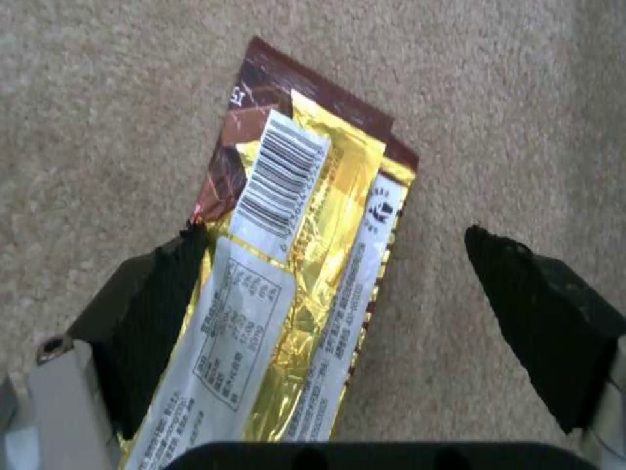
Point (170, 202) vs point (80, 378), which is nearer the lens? point (80, 378)
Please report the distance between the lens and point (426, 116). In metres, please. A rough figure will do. 0.14 m
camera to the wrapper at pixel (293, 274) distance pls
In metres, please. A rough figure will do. 0.12 m
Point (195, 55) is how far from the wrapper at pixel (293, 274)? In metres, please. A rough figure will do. 0.08 m
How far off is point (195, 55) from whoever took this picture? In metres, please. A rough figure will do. 0.13 m
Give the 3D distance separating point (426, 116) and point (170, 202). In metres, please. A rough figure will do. 0.11 m
